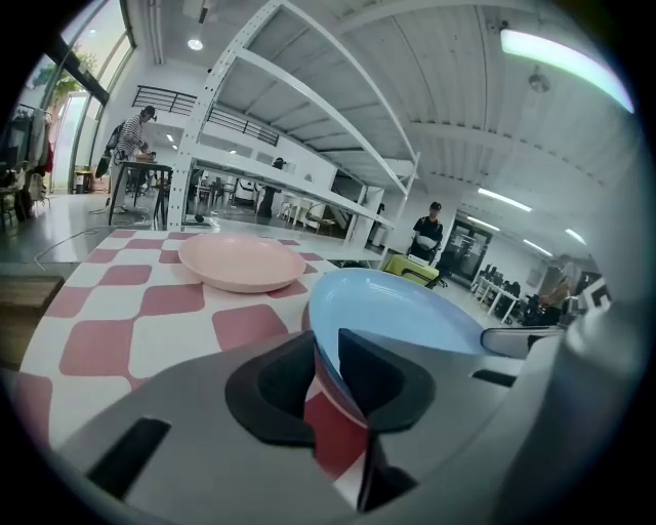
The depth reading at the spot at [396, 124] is 1.00 meters.
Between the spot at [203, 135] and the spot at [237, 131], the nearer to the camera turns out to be the spot at [203, 135].
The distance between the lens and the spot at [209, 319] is 0.15 meters.
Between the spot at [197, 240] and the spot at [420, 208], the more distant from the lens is the spot at [420, 208].
